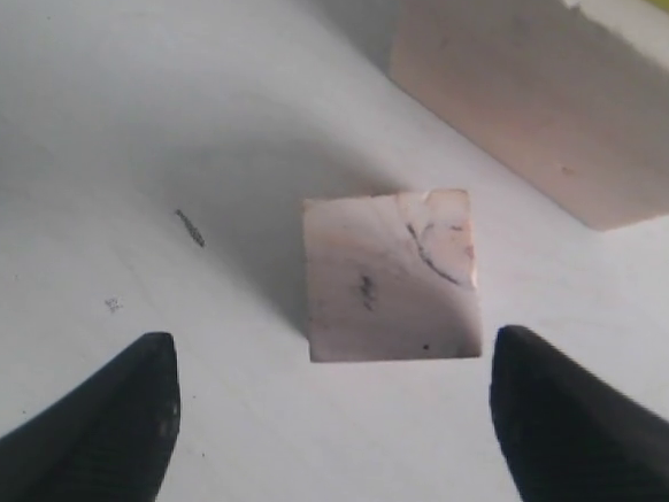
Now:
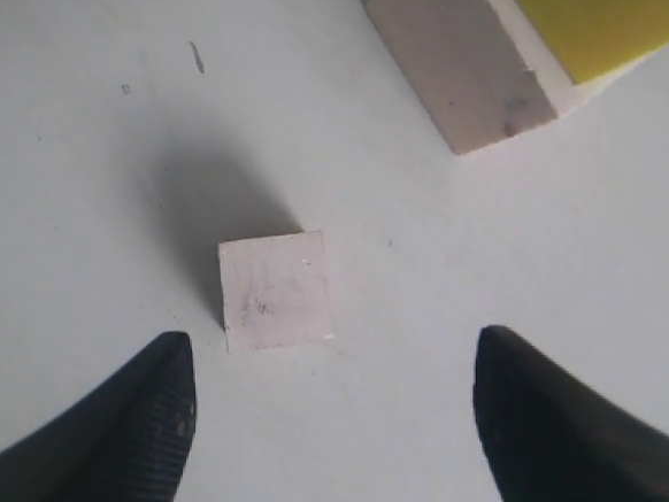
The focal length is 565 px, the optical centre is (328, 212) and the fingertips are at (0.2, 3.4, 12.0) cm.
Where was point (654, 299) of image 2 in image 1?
out of view
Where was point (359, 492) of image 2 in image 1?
out of view
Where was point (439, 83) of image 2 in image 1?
[538, 148]
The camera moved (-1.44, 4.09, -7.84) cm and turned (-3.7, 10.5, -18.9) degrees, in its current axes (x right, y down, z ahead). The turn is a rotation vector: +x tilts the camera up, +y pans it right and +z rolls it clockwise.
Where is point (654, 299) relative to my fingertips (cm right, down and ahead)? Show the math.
Match in image 1: out of view, so can't triangulate
Estimated depth: about 27.6 cm
Right of the camera: about 15.7 cm
Down from the camera: about 4.2 cm
From the fingertips = (right, down, depth) - fingertips = (15.7, 4.2, 27.6) - (0.2, 3.4, 12.0) = (15.5, 0.8, 15.6) cm
Between the fingers? no
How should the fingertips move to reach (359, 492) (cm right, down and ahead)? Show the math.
Match in image 1: out of view, so can't triangulate
Estimated depth: about 24.6 cm
Right of the camera: about 1.3 cm
Down from the camera: about 12.0 cm
From the fingertips = (right, down, depth) - fingertips = (1.3, 12.0, 24.6) - (0.2, 3.4, 12.0) = (1.1, 8.6, 12.6) cm
Between the fingers? no
